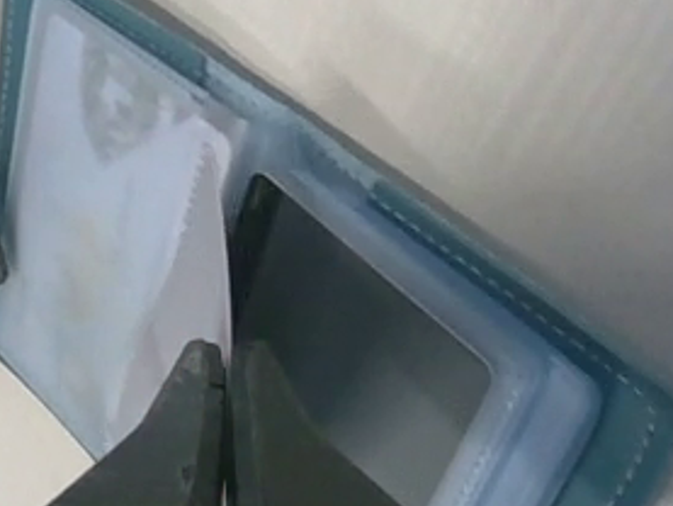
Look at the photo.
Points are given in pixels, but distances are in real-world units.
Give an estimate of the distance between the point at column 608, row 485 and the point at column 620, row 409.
1.1 centimetres
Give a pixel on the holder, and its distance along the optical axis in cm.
column 640, row 422, 14.5 centimetres
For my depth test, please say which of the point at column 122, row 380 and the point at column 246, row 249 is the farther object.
The point at column 122, row 380
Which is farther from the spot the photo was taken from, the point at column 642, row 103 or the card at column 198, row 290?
The card at column 198, row 290
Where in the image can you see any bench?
Not in the image
